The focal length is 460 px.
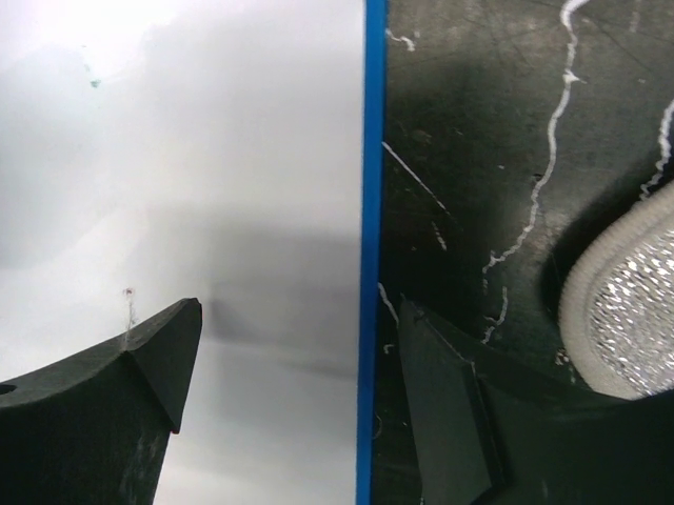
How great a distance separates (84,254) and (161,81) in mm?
75

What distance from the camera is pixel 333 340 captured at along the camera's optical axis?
162mm

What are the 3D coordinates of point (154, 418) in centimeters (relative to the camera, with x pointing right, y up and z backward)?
(-4.3, -3.9, -10.5)

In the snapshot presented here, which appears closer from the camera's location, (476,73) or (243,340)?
(476,73)

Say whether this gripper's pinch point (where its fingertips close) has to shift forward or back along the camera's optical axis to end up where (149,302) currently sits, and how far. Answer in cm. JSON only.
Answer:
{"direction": "forward", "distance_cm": 2.4}

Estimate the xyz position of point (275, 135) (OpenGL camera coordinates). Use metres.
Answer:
(-0.019, 0.037, -0.142)

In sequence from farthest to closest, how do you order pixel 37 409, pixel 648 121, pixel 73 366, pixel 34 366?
1. pixel 34 366
2. pixel 648 121
3. pixel 73 366
4. pixel 37 409

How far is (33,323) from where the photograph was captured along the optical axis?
191mm

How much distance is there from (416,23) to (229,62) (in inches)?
2.21

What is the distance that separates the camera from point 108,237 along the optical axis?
6.58 inches

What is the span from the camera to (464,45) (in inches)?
4.87

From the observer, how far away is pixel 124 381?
0.291 feet

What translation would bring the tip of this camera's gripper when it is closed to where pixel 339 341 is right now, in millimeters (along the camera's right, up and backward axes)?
(14, -12, -13)

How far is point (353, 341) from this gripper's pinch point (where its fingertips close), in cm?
2.5

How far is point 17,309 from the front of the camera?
0.191 m

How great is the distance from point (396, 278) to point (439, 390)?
0.175 feet

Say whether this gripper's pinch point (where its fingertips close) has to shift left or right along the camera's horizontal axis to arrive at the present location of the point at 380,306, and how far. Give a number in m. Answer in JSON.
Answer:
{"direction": "right", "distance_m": 0.028}

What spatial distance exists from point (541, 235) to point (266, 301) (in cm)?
9.2

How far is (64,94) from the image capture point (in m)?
0.152

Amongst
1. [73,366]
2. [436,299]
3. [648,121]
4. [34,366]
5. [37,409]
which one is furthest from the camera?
[34,366]

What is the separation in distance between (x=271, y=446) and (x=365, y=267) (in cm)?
9.0

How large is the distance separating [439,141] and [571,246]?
0.161 ft

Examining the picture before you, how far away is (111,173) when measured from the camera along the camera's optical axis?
0.519ft

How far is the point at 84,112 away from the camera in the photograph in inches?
6.01

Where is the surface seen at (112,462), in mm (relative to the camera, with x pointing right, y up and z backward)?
(-42, -39, -83)

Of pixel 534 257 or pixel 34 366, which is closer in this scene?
pixel 534 257

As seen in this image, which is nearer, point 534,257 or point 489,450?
point 489,450
